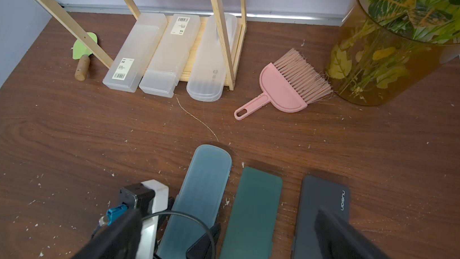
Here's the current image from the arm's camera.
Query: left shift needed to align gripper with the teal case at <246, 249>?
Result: no
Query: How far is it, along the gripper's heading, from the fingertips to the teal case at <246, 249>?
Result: 4.3 in
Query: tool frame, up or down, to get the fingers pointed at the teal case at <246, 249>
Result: down
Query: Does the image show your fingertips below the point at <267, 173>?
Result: yes
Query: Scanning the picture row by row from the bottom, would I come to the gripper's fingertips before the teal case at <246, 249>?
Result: no
